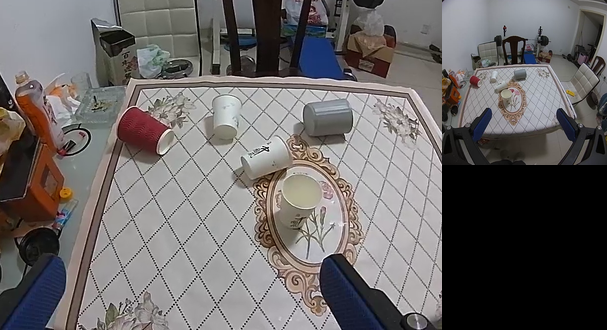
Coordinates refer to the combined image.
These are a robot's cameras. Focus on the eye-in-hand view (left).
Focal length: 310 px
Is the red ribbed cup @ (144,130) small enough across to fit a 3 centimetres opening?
nope
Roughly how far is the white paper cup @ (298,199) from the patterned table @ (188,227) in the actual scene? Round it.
around 21 centimetres
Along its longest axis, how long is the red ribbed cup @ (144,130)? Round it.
around 13 centimetres
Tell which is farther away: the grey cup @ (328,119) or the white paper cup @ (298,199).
the grey cup
